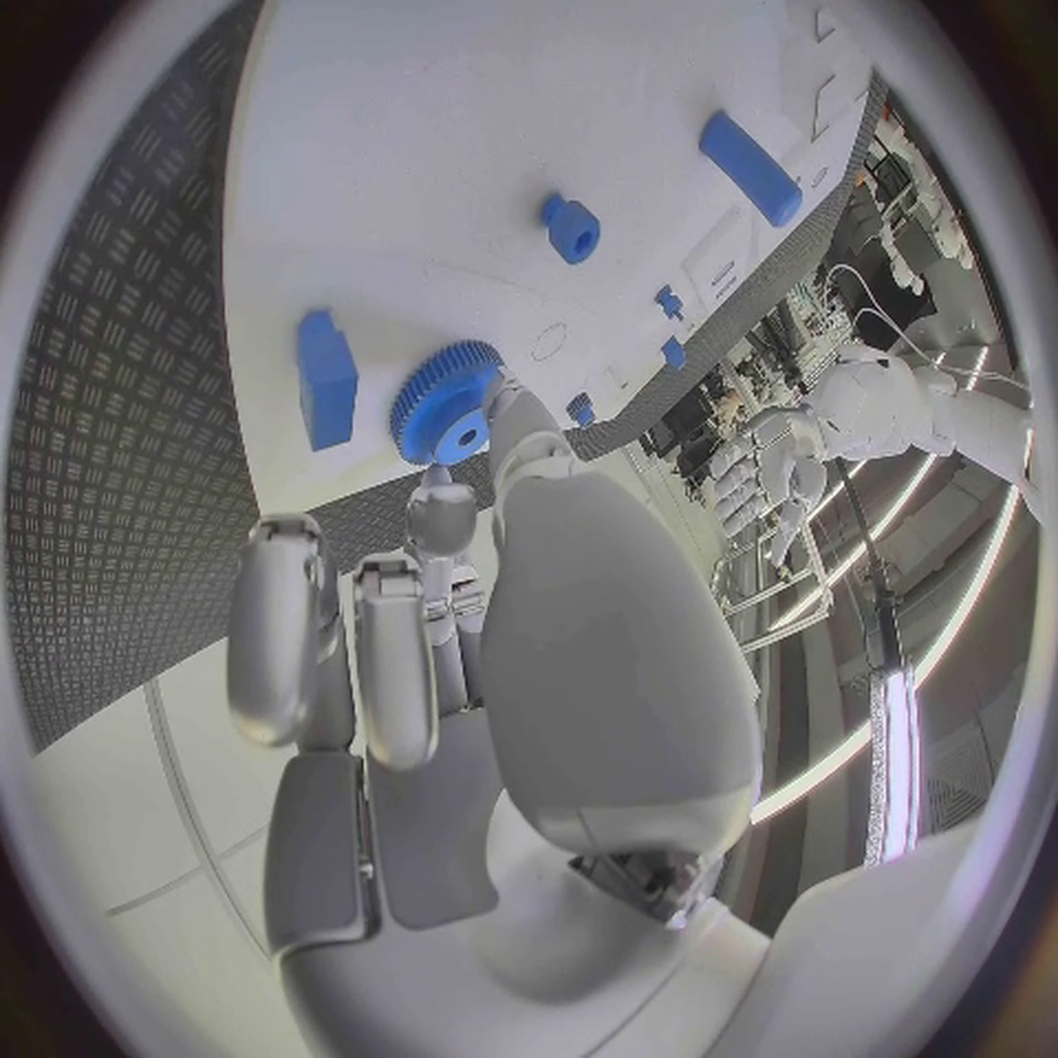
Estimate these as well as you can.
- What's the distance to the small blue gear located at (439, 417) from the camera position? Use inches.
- The camera is 4.6 in from the small blue gear located at (439, 417).
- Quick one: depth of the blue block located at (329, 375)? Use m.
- 0.060 m from the camera.
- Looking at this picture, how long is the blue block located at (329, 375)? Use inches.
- around 1.2 in
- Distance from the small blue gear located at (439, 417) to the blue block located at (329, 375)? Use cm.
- Just about 6.0 cm.
